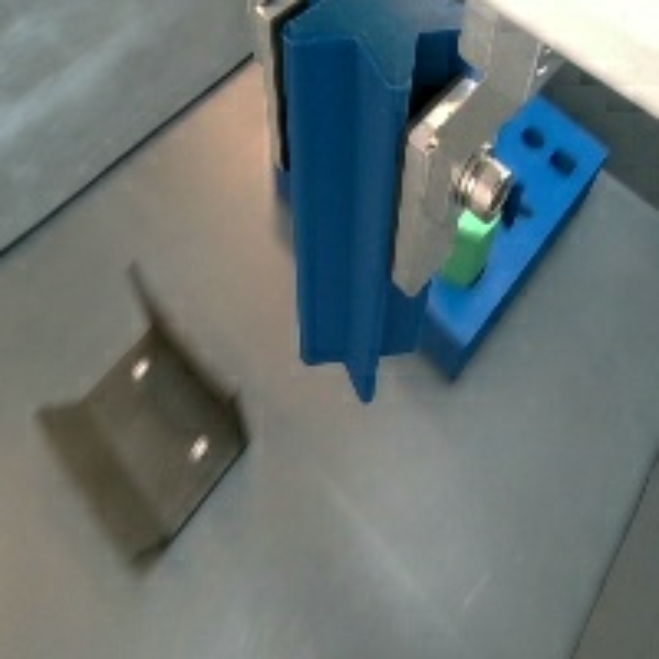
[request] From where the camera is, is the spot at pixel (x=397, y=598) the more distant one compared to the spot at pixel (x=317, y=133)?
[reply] Yes.
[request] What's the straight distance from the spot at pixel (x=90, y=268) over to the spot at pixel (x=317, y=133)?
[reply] 42.4 centimetres.
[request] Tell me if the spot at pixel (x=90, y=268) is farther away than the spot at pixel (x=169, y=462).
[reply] Yes.
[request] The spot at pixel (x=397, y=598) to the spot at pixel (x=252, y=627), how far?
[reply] 10.5 centimetres.
